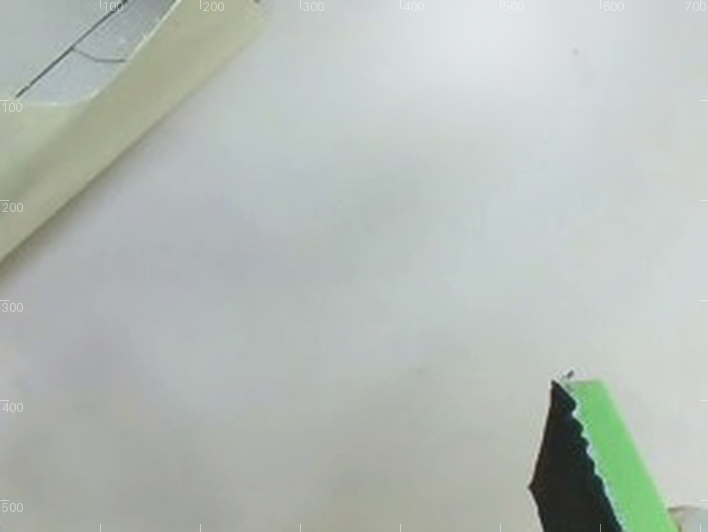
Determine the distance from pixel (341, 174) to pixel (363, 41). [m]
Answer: 0.033 meters
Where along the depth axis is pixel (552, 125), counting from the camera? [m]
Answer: 0.240 meters
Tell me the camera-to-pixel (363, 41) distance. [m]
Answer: 0.238 meters
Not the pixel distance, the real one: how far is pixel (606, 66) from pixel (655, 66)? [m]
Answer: 0.013 meters
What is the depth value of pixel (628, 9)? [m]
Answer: 0.239 meters
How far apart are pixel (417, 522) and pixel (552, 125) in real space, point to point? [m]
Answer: 0.104 meters
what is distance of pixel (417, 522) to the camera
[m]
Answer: 0.241 meters
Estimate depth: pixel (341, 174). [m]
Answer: 0.239 meters
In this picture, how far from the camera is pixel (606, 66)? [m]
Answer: 0.239 meters
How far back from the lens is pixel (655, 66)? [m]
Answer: 0.240 meters
